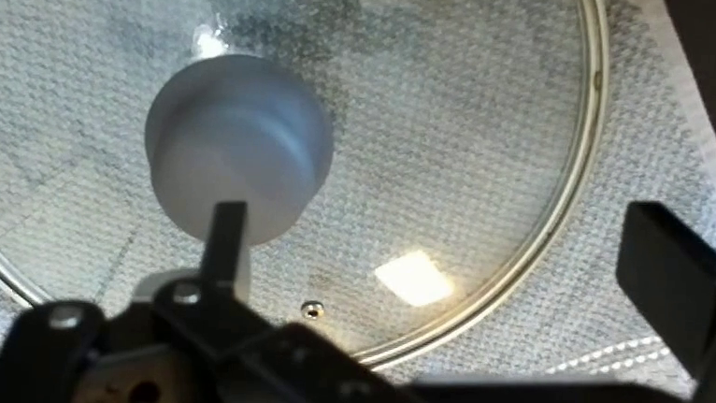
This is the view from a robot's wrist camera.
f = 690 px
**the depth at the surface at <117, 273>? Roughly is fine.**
30 centimeters

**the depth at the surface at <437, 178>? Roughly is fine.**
28 centimeters

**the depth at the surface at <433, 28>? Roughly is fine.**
25 centimeters

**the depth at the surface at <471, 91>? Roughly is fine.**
26 centimeters

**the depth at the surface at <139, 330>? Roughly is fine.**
11 centimeters

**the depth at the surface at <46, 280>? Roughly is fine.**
30 centimeters

